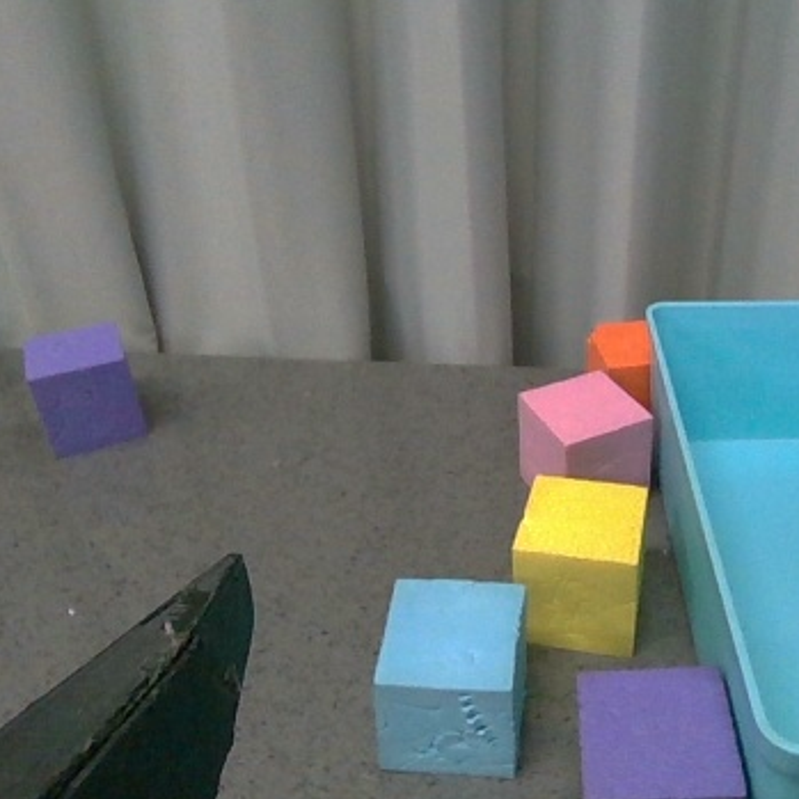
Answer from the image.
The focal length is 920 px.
Operator: For the gripper to line up with the block at pixel (452, 655), what vertical move in the tool frame is needed, in inches? A rough figure will do. Format: JSON Positive means up.
Robot: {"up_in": -9}
Operator: What is the depth gap between the gripper fingertips and the block at pixel (452, 655), along the approach direction only, in inches? A rough figure will do. Format: JSON
Robot: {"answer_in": 8}
Operator: is the block at pixel (452, 655) more right than the gripper fingers
Format: JSON
Robot: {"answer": false}
